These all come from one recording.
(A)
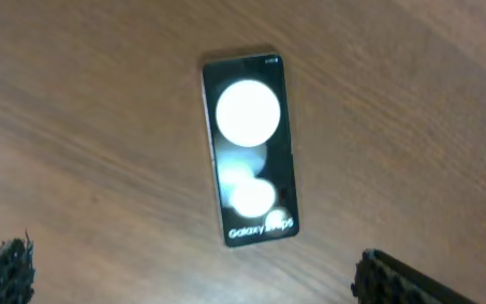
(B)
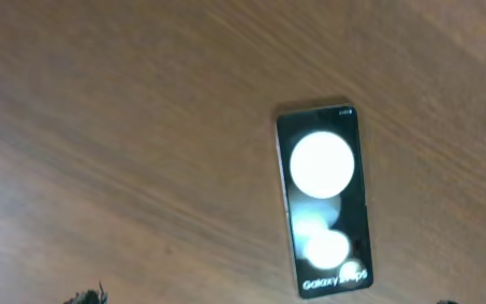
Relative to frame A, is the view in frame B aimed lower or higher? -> higher
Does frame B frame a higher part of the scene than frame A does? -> yes
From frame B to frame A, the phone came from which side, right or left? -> right
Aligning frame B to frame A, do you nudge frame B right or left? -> left
